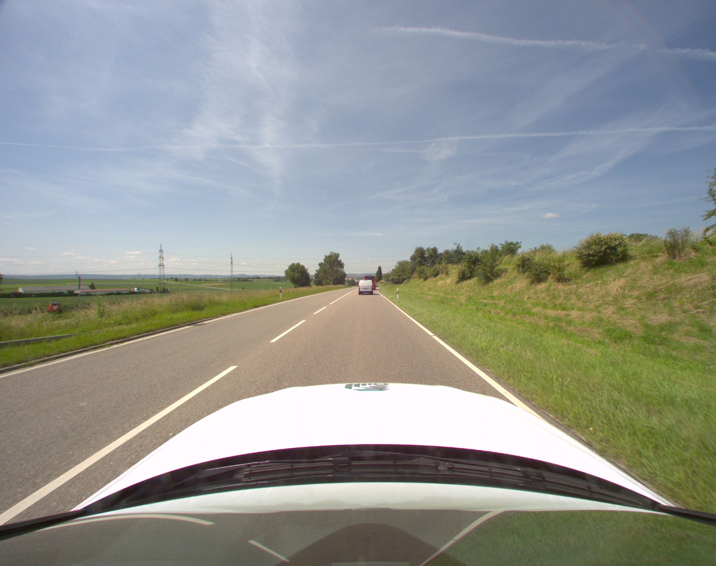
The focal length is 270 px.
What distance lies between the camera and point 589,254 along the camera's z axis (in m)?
11.1

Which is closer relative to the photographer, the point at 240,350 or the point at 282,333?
the point at 240,350

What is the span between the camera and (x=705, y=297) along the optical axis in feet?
21.0

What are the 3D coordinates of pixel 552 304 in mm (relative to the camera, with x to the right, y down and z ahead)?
(7419, 894, 10483)

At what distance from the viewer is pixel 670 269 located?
8.10 meters

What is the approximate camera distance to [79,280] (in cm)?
1850

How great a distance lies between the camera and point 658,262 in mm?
8841

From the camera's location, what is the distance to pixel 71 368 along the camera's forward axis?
4973 mm

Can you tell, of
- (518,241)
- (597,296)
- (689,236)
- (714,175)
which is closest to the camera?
(714,175)

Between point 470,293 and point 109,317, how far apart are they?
19.7m

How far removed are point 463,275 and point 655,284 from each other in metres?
16.3

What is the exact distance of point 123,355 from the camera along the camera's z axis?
5.82 m

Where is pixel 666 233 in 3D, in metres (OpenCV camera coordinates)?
(9.75, -1.53, 8.62)

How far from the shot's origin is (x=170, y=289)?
12700 millimetres

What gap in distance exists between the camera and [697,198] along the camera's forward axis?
6952 mm

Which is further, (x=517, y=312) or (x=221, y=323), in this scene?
(x=517, y=312)

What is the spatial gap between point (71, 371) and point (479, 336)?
8.11 metres

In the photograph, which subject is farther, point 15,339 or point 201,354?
point 15,339

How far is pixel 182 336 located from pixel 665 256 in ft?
50.6

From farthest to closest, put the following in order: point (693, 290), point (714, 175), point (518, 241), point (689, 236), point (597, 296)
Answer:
point (518, 241) > point (689, 236) > point (597, 296) > point (693, 290) > point (714, 175)

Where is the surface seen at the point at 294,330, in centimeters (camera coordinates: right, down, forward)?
(-220, 155, 866)

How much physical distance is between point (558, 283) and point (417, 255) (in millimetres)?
68891

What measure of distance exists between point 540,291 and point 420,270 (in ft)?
114
